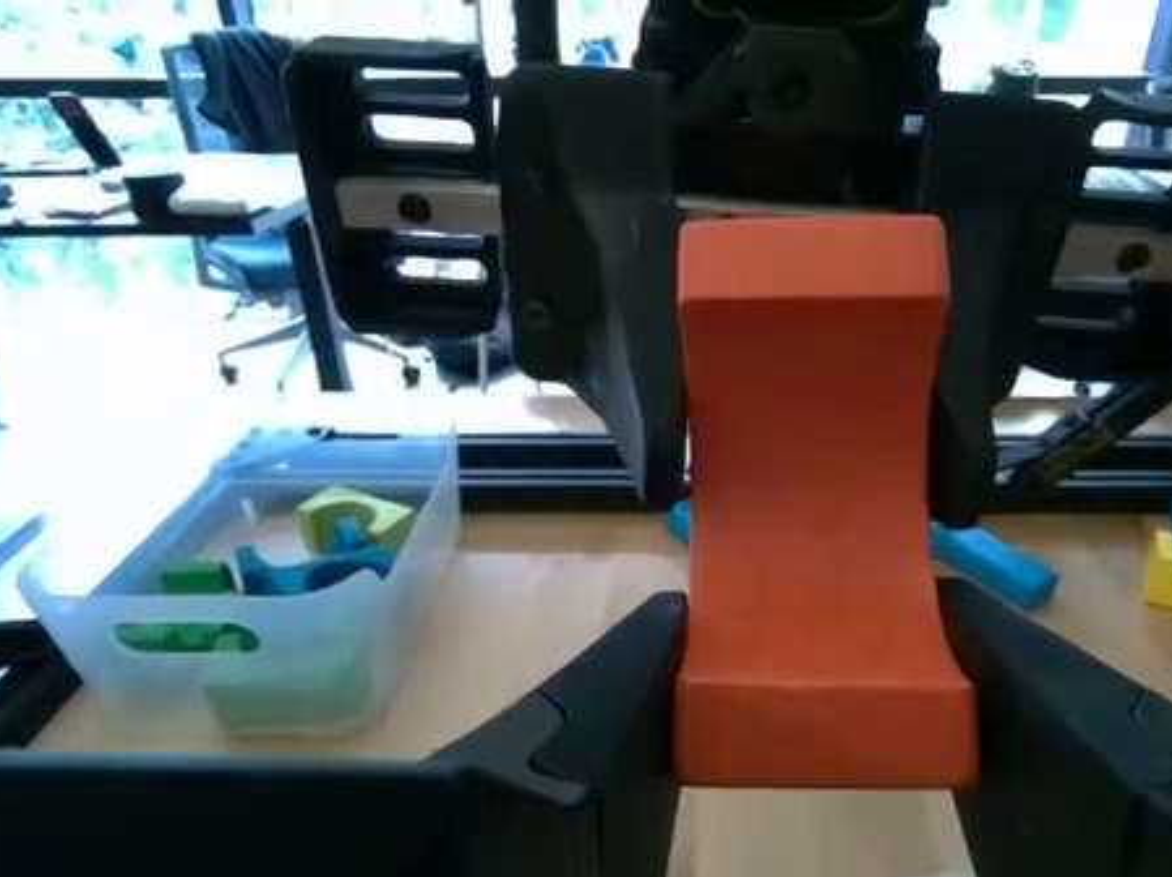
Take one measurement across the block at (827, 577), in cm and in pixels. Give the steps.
Real size ≈ 6.1 cm
Endpoints: (827, 217), (827, 786)
Size in pixels = 786 - 217 = 569 px
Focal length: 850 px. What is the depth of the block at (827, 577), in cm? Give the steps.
Depth = focal length * real size / size in pixels = 850 * 6.1 / 569 = 9.1 cm
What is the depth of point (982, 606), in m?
0.094
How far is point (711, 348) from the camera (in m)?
0.097
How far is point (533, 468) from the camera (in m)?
0.572
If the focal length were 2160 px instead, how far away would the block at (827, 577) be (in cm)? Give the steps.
Depth = focal length * real size / size in pixels = 2160 * 6.1 / 569 = 23.2 cm
